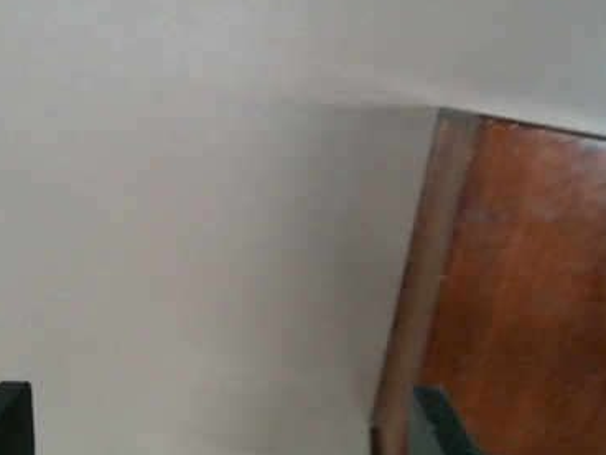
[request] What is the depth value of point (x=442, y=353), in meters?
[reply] Estimated at 0.456 m.
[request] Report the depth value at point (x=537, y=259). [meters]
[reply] 0.437 m from the camera.
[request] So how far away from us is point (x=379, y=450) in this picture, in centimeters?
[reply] 60.2 cm or so.
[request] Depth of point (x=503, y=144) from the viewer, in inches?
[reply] Roughly 16.6 in.
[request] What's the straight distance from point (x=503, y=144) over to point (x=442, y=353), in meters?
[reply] Roughly 0.149 m.
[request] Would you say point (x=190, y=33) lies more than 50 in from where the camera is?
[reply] no
